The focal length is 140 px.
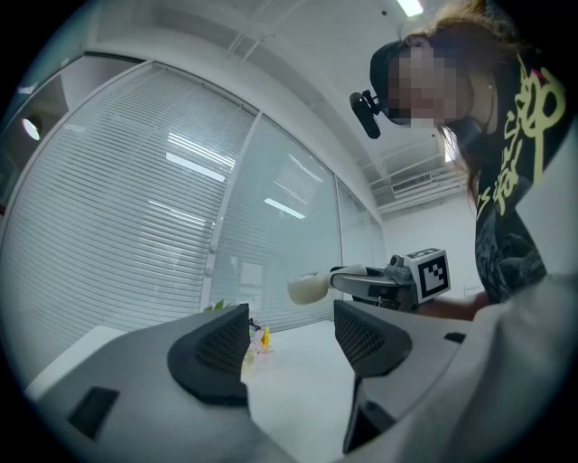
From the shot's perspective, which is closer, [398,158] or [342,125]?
[342,125]

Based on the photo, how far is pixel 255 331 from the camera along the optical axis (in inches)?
11.71

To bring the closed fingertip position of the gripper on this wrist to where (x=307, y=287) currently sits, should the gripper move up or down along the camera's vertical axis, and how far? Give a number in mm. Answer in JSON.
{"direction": "down", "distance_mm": 33}

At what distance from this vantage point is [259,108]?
941 millimetres

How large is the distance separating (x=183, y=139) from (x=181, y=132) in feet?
0.184

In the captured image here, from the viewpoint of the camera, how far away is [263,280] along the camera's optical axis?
66.2 centimetres

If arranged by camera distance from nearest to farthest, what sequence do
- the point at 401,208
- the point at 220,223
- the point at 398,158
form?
the point at 220,223, the point at 398,158, the point at 401,208

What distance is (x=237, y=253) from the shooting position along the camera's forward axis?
1.992ft

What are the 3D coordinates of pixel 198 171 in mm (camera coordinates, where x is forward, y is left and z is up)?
(551, 448, 294)

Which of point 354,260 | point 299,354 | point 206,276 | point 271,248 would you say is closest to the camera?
point 299,354

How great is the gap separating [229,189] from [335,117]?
2392 millimetres

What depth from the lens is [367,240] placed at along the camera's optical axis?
192.9cm

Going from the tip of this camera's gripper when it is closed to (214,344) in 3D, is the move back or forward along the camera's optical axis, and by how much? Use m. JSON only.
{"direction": "back", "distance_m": 0.059}

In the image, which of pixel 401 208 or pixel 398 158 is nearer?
pixel 398 158

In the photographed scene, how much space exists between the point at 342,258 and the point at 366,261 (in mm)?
731

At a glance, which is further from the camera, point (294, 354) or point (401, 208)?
point (401, 208)

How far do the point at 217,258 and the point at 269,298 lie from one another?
335 mm

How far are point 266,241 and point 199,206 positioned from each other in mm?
379

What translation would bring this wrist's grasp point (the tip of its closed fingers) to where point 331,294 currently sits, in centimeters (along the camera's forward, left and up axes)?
(90.5, -31.9, -44.7)

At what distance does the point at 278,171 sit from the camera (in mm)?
936

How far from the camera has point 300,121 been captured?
1.391m

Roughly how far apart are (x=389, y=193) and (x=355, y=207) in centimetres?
214.2

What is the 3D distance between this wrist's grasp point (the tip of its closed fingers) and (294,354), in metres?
0.483

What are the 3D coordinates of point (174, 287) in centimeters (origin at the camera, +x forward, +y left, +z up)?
(39.2, 43.0, -20.3)

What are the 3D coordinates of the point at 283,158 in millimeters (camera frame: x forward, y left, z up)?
(1010, 64, 588)

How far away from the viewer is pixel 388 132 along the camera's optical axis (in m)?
1.833

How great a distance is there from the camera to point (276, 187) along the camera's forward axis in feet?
2.898
